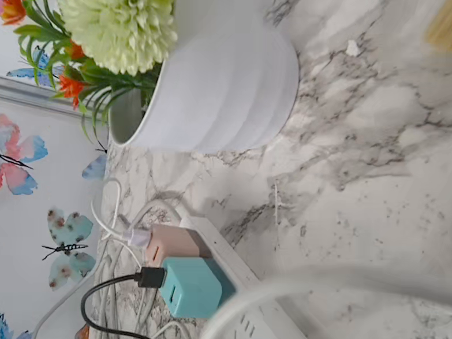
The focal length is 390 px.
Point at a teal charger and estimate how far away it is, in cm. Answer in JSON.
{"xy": [197, 288], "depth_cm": 27.3}
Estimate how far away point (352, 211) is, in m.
0.234
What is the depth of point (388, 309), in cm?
20.5
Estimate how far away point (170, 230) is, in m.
0.328
